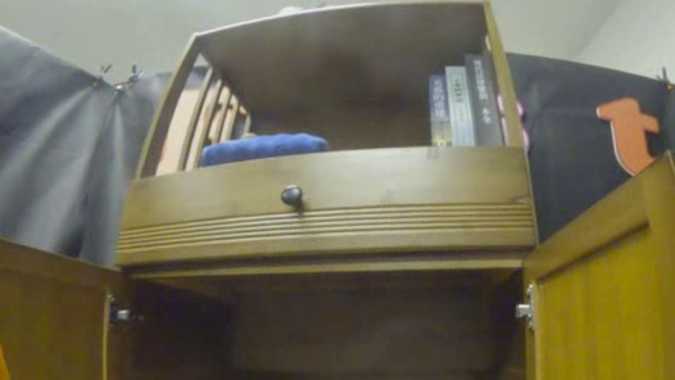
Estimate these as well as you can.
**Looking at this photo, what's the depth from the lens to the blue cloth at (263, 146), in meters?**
The camera is 0.578 m from the blue cloth at (263, 146).

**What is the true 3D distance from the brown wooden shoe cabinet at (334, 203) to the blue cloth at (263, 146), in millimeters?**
They're about 160 mm apart.

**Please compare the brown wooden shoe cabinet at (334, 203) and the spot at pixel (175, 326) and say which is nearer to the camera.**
The brown wooden shoe cabinet at (334, 203) is closer.

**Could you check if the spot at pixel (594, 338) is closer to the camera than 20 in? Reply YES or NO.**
YES

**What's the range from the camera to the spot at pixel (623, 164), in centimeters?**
The camera is 84.3 cm from the spot at pixel (623, 164).

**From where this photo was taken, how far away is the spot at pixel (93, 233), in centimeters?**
It's 91.5 cm away.

